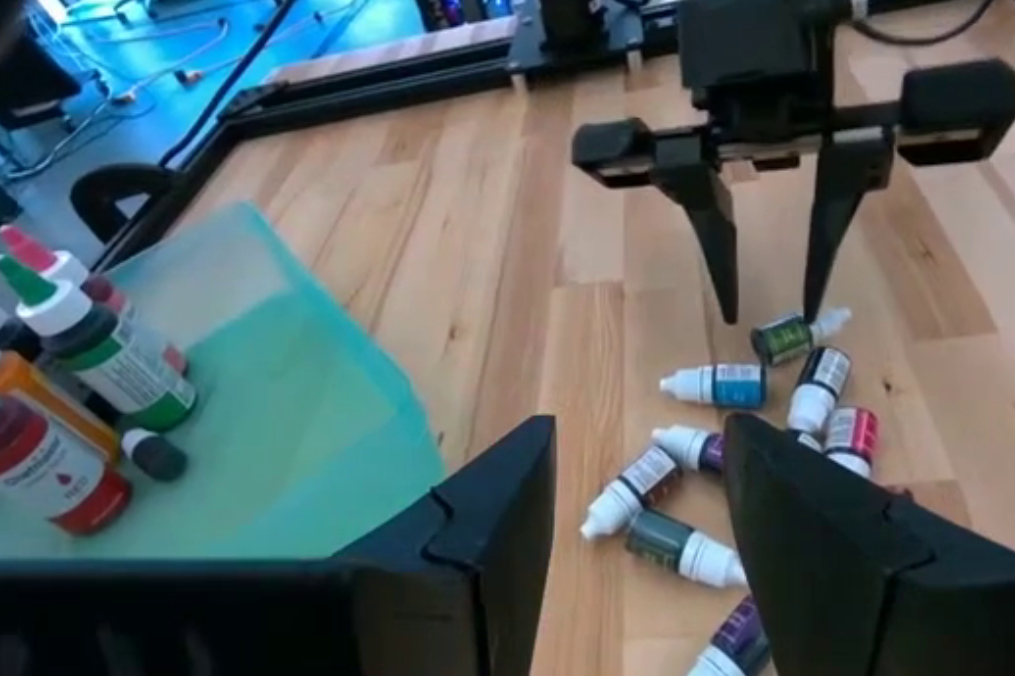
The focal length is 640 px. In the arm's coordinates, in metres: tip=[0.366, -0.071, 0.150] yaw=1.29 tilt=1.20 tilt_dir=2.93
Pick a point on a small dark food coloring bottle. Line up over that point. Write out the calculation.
Small dark food coloring bottle: pixel (663, 537)
Spot straight below the gripper: below the image
Offset right in the image ≈ -0.005 m
Offset up in the image ≈ 0.060 m
Image right, in the arm's axes = (cos(yaw), sin(yaw)) = (cos(1.29), sin(1.29)) = (0.277, 0.961)
Image up, in the arm's axes = (-sin(yaw), cos(yaw)) = (-0.961, 0.277)
Move = offset right × image right + offset up × image up = -0.005 × (0.277, 0.961) + 0.060 × (-0.961, 0.277) = (-0.059, 0.012) m
New position = tip + move = (0.366, -0.071) + (-0.059, 0.012) = (0.307, -0.059) m
Length of the move = √((-0.059)² + 0.012²) = 0.060 m
Lined up before the move (within 0.02 m)? 0.060 ≥ 0.02, so no
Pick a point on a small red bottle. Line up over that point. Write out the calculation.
Small red bottle: pixel (30, 459)
Spot straight below the gripper: below the image
Offset right in the image ≈ -0.289 m
Offset up in the image ≈ 0.110 m
Image right, in the arm's axes = (cos(yaw), sin(yaw)) = (cos(1.29), sin(1.29)) = (0.277, 0.961)
Image up, in the arm's axes = (-sin(yaw), cos(yaw)) = (-0.961, 0.277)
Move = offset right × image right + offset up × image up = -0.289 × (0.277, 0.961) + 0.110 × (-0.961, 0.277) = (-0.186, -0.247) m
New position = tip + move = (0.366, -0.071) + (-0.186, -0.247) = (0.180, -0.318) m
Length of the move = √((-0.186)² + (-0.247)²) = 0.309 m
Lined up before the move (within 0.02 m)? 0.309 ≥ 0.02, so no
